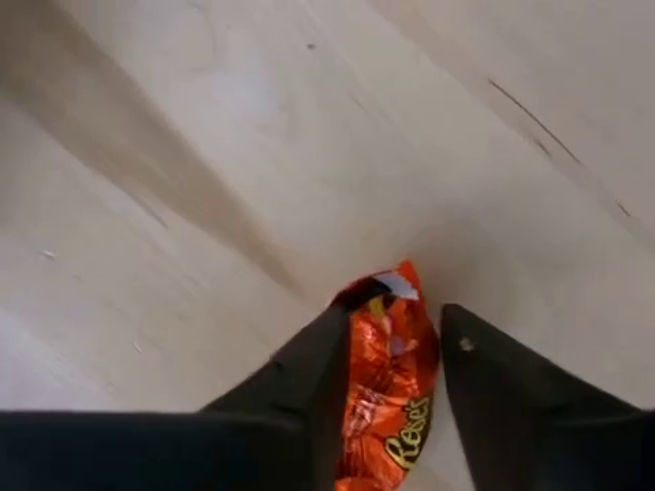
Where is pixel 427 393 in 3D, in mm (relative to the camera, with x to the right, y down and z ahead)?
(24, 35, 104)

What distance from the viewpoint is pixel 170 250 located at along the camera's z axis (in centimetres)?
12.8

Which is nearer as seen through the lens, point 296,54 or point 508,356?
point 508,356

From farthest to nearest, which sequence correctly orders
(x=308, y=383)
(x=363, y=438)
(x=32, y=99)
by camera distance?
(x=32, y=99) → (x=363, y=438) → (x=308, y=383)

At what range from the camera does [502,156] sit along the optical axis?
0.380ft

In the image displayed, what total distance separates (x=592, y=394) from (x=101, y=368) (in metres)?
0.128

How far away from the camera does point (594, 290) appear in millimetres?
116

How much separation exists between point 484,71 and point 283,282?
0.078 m

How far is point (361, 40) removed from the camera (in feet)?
0.383

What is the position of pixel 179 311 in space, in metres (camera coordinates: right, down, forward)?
(-0.042, 0.019, 0.129)

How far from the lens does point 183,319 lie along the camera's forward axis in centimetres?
12.9

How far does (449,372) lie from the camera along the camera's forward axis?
95mm

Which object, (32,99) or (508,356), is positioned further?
(32,99)

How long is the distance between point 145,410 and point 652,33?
0.572 feet

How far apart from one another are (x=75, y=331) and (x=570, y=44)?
158mm

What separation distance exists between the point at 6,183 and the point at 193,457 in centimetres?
12.8

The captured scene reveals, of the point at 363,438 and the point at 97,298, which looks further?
the point at 97,298

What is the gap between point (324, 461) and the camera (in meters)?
0.069

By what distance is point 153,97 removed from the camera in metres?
0.124

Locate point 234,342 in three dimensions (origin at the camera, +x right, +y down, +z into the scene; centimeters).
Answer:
(-2.6, 2.8, 12.8)

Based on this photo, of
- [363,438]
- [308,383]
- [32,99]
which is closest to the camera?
[308,383]

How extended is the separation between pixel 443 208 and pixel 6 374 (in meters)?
0.136

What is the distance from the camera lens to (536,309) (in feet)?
0.389
